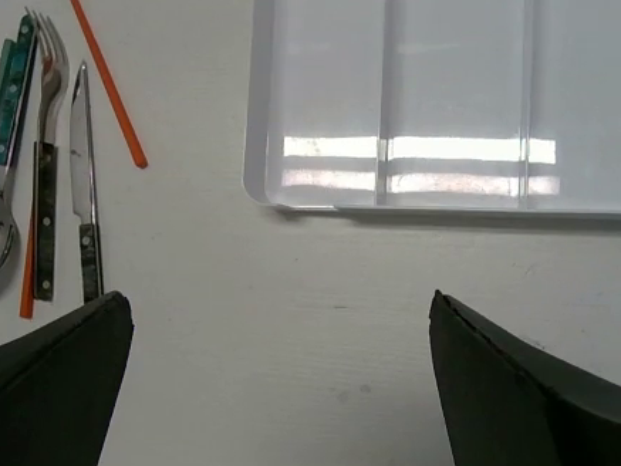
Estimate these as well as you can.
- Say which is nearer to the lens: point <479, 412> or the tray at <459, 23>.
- The closer one is point <479, 412>.
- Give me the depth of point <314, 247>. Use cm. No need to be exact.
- Looks like 36 cm.
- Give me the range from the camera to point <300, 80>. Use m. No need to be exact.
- Somewhere near 0.36 m.
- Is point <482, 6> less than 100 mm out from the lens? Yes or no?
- no
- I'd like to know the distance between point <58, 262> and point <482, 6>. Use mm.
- It comes to 335 mm.
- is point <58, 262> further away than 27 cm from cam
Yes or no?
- yes
